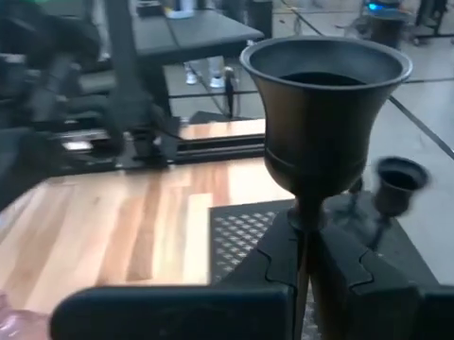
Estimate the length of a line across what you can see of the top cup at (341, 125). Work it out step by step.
Actual size ≈ 4.5 cm
Edges: (319, 37), (356, 180)
Size in pixels = √((356 − 319)² + (180 − 37)²) = 148 px
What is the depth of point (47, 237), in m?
0.522
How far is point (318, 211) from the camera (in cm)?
9.0
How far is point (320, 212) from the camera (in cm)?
9.1
